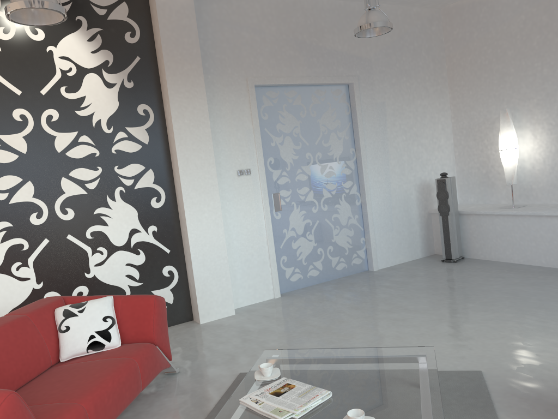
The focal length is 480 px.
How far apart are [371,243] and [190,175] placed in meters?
2.68

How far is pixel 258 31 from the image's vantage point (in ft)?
18.1

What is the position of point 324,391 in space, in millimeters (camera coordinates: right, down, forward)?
(234, 936, 2488)

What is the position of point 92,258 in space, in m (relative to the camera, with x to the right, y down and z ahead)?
(-1.80, 0.48, 4.66)

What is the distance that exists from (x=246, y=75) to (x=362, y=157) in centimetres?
187

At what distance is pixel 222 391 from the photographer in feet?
11.1

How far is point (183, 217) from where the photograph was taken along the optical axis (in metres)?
4.97

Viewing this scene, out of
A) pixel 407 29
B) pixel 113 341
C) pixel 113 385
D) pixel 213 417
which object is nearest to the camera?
pixel 113 385

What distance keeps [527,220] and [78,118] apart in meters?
5.05

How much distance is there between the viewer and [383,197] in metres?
6.49

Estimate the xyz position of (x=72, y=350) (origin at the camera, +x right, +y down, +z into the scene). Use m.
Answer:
(-1.39, 0.95, 3.26)

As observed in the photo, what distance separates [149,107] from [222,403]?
3043 mm

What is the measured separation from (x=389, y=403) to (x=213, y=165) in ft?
10.8

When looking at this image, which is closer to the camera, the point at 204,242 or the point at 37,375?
the point at 37,375

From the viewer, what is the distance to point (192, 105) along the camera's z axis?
16.2ft

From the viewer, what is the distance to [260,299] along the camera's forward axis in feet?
18.3

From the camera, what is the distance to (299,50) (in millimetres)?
5810

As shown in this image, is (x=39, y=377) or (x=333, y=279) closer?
(x=39, y=377)

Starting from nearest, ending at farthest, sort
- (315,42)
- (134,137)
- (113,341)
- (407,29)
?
(113,341) → (134,137) → (315,42) → (407,29)

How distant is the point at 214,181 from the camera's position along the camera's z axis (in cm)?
506

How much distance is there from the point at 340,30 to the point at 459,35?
74.8 inches

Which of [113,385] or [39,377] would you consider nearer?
[113,385]

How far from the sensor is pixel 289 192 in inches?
231
